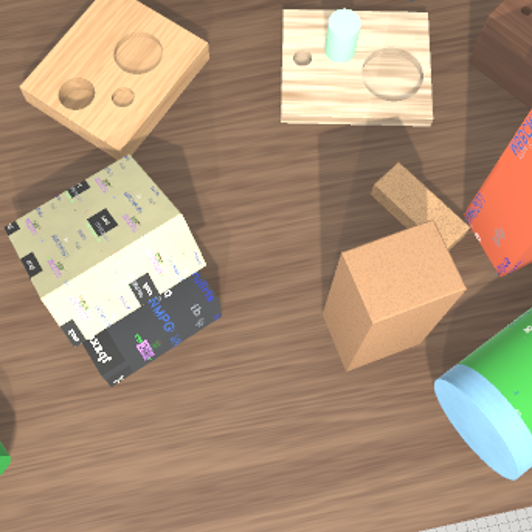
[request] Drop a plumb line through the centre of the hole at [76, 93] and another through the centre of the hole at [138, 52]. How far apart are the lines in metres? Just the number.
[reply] 0.052
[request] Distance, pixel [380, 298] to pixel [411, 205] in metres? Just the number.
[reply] 0.149
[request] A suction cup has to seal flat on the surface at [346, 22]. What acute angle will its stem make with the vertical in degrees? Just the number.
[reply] 0
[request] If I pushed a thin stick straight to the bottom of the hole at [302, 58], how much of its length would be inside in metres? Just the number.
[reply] 0.009
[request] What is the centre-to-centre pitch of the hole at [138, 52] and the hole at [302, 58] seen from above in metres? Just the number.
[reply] 0.115
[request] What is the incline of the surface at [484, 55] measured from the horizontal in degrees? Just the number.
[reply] 90
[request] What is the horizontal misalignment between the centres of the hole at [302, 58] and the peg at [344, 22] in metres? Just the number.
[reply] 0.028
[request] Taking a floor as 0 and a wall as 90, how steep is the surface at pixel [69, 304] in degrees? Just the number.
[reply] 57
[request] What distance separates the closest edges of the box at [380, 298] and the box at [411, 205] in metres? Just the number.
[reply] 0.036
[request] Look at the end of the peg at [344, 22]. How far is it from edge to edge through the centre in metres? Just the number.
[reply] 0.022
